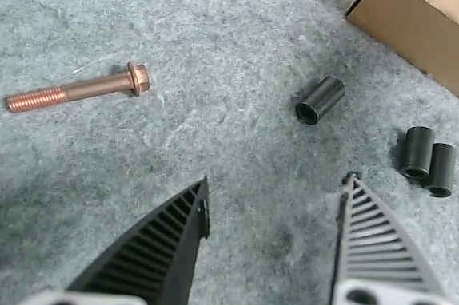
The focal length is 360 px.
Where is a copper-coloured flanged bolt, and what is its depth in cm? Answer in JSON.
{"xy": [133, 80], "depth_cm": 20.7}
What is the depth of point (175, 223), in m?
0.110
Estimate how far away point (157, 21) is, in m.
0.243
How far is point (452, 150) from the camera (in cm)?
24.8
